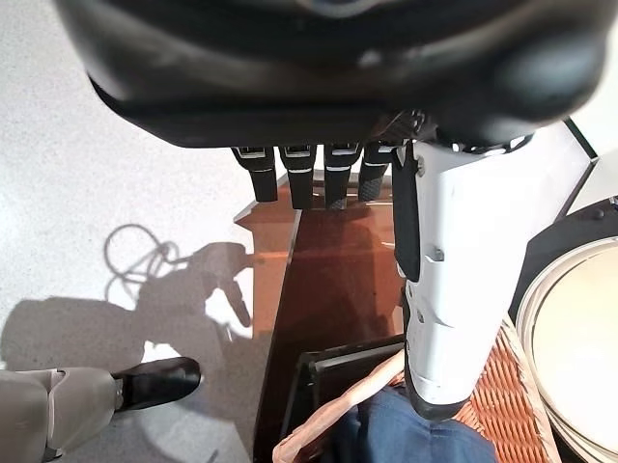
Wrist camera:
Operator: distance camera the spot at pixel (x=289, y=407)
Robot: Approximately 33.7 centimeters.
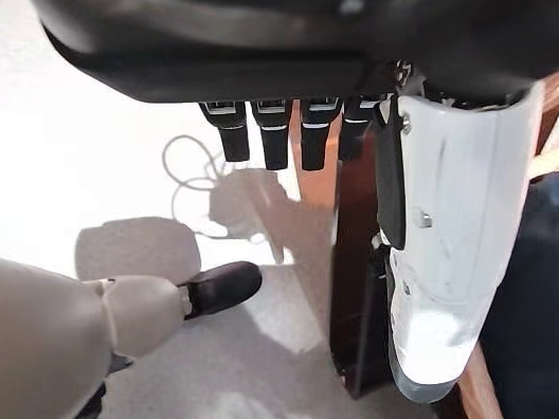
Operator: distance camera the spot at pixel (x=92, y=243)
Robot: Approximately 49.3 centimeters.
